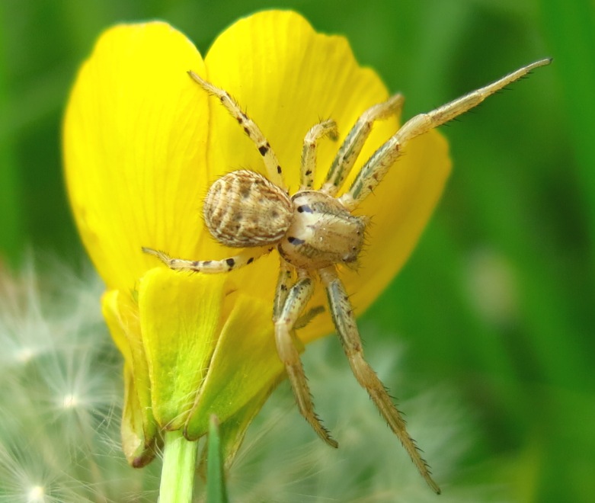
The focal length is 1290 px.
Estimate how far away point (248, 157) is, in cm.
3.9
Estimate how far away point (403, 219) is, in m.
0.04
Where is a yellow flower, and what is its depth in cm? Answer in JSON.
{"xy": [164, 193], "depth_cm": 3.7}
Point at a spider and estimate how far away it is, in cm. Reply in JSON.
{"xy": [316, 232], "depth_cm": 4.5}
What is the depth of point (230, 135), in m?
0.04
